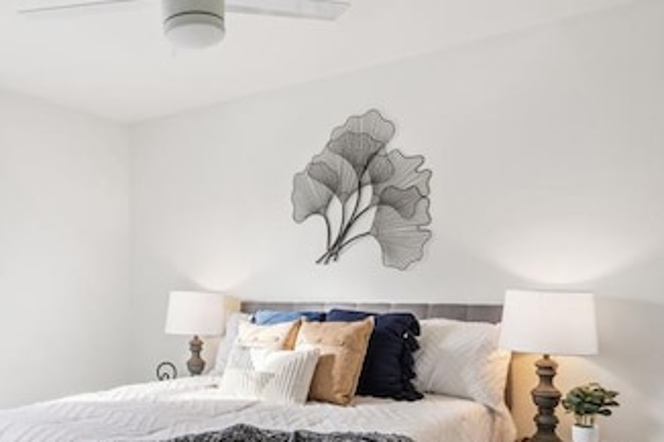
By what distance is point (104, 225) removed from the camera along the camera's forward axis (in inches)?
177

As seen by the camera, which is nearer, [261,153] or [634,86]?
[634,86]

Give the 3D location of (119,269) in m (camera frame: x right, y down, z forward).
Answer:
(-1.66, 0.38, 4.58)

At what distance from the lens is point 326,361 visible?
2.84 m

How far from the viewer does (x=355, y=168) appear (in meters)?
3.75

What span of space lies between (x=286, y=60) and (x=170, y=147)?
1384 mm

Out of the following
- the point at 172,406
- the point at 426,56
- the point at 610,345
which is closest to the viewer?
the point at 172,406

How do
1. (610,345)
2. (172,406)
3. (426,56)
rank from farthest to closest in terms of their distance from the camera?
(426,56), (610,345), (172,406)

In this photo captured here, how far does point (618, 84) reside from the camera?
10.3 ft

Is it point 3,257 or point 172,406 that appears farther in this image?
point 3,257

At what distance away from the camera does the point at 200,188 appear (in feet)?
14.4

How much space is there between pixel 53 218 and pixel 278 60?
1.89 m

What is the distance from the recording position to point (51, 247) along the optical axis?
4.04 metres

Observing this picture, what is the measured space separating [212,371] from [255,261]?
2.60 ft

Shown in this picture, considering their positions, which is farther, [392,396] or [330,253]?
[330,253]

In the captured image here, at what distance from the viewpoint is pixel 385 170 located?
3.66 m

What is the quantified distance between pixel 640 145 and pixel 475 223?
79 cm

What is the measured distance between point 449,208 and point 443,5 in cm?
101

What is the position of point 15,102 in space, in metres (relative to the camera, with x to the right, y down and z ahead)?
(-2.08, -0.77, 3.91)

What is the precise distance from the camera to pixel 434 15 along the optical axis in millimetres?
3148

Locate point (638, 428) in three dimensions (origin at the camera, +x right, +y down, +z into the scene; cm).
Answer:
(136, 95, 289)

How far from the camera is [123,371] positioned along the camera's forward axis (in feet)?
14.7

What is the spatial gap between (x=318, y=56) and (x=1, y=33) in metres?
1.66
